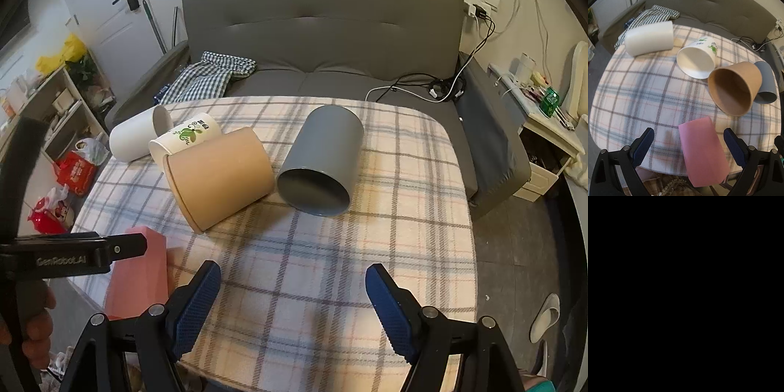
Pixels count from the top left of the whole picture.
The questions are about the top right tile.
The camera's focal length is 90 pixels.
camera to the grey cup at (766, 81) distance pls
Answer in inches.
5.8 in.
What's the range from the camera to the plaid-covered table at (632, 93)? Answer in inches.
6.3 in.
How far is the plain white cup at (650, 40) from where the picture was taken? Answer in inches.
5.8 in.
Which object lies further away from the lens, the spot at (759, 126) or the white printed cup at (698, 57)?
The spot at (759, 126).
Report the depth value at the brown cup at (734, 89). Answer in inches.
7.6 in.
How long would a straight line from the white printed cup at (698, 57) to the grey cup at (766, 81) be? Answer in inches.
6.4 in.
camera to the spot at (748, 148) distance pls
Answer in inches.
2.4 in.
